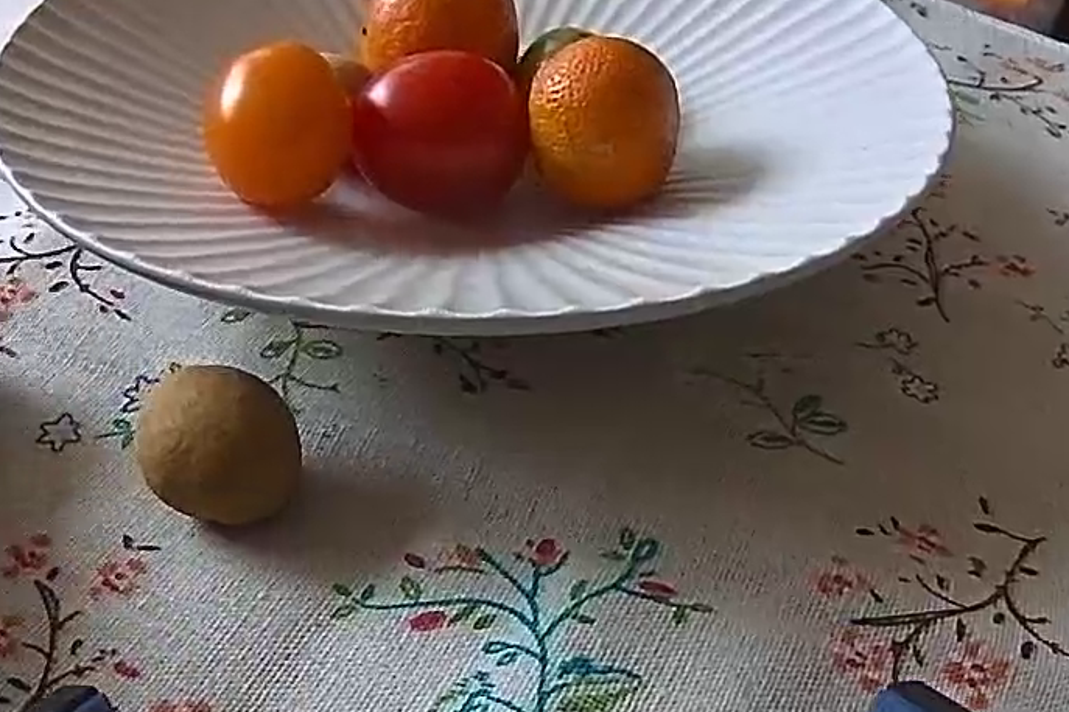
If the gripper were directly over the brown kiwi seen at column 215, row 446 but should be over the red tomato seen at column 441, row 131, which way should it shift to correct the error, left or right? right
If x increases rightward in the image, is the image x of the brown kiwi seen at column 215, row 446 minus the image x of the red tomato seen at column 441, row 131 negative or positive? negative
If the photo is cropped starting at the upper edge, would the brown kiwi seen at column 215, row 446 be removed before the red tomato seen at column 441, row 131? no
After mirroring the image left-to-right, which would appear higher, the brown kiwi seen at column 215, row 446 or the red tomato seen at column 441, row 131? the red tomato
